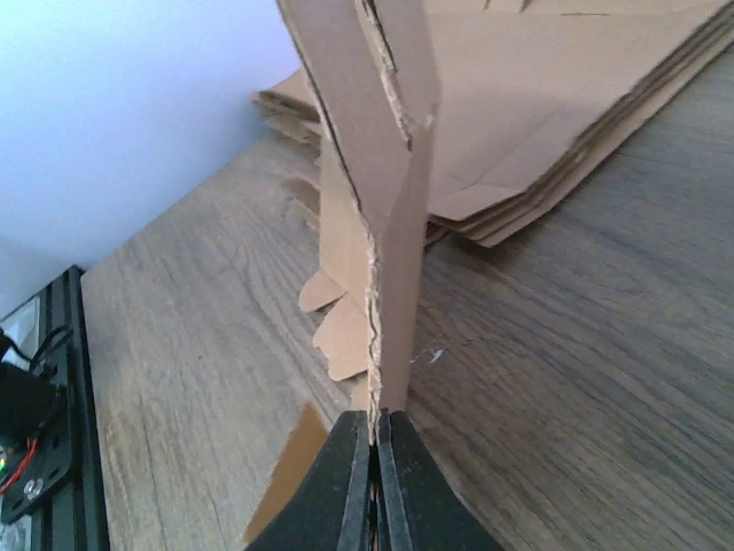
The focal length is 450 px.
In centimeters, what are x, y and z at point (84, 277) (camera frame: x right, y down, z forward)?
(-39.8, 0.2, 62.9)

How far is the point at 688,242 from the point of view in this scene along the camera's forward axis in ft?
0.903

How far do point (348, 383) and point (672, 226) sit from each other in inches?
9.43

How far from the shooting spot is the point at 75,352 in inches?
19.49

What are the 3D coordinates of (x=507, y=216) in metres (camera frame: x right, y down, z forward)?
(0.105, -0.044, 0.330)

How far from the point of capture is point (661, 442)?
0.708ft

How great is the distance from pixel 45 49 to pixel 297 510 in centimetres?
70.7

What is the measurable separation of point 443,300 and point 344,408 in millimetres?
104

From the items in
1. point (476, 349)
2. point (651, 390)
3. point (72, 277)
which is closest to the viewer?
point (651, 390)

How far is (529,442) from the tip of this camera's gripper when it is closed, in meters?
0.180

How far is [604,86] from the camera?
1.227ft

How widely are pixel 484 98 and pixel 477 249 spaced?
0.202 metres

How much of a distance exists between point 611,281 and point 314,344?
21.5 cm

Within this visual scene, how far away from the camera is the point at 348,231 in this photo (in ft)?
1.218

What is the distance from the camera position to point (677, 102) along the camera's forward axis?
0.355m

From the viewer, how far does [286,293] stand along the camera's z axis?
1.350ft

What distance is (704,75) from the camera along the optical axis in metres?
0.361

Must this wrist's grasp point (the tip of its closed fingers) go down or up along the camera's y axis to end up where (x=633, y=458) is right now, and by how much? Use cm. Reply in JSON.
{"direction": "down", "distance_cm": 5.5}

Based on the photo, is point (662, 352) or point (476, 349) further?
point (476, 349)

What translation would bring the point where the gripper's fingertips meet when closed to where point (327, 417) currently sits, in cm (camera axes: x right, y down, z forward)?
(-2.7, 6.3, 21.2)

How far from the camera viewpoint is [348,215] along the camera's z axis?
0.372 metres

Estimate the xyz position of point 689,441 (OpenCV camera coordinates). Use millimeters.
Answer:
(155, 79, 211)

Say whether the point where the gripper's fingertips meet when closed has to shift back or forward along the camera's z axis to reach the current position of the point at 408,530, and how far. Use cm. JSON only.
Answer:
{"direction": "back", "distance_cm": 4.1}

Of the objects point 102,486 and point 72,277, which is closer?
point 102,486

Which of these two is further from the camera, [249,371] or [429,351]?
[249,371]

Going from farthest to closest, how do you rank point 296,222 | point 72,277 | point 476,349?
point 72,277 > point 296,222 > point 476,349

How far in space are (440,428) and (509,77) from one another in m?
0.373
